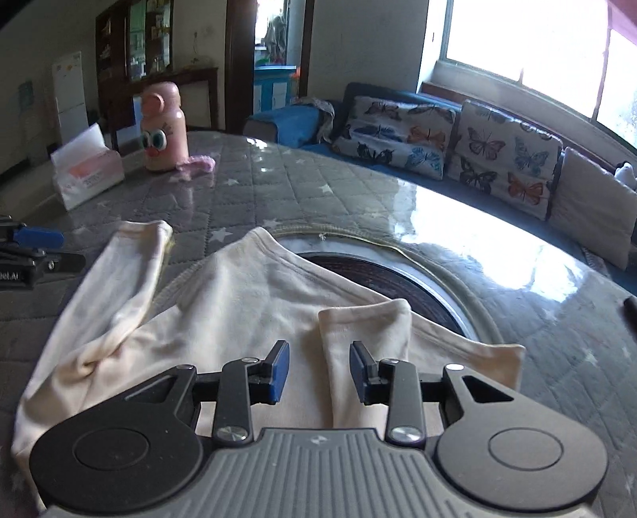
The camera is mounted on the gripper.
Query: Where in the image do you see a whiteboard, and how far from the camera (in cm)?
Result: I don't see any whiteboard in this image.
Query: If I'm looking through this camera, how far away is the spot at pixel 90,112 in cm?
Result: Around 280 cm.
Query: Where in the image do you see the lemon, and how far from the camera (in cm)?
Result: The camera can't see the lemon from here.
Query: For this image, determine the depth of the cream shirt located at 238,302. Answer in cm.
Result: Around 24 cm.
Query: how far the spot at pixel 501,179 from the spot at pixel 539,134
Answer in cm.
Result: Around 35 cm.
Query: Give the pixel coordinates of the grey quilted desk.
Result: 278,187
